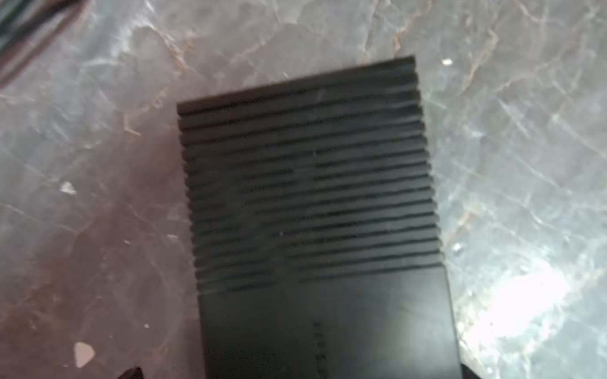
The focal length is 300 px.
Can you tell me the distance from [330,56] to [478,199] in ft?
0.22

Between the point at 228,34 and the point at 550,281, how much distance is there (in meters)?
0.14

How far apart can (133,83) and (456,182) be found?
0.12 metres

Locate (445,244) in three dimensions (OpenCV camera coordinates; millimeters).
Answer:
(47, 17, 101)

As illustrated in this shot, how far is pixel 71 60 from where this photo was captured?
0.406 feet

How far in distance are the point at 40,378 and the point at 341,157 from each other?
138mm

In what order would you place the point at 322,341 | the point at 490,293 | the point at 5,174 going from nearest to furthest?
1. the point at 322,341
2. the point at 490,293
3. the point at 5,174

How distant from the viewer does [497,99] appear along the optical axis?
0.10m

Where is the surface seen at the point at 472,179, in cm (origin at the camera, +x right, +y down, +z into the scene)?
(5.5, -0.3, 10.2)

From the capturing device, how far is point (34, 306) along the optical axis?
114 millimetres

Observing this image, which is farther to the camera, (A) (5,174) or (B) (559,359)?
(A) (5,174)

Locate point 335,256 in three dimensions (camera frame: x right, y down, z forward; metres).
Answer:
(0.008, 0.016, 0.079)

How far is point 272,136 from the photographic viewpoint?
0.08 meters

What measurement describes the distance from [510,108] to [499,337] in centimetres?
6.9

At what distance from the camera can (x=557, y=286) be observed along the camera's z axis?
96 mm

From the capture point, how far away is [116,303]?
11.0 cm

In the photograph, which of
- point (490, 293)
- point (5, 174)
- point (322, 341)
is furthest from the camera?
point (5, 174)

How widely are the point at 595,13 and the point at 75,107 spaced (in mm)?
186

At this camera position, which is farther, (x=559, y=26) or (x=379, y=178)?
(x=559, y=26)

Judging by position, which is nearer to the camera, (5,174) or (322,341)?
(322,341)

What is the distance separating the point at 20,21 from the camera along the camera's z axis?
128 mm

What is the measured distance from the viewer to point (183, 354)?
0.11m

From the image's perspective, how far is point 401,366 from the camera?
0.07 m
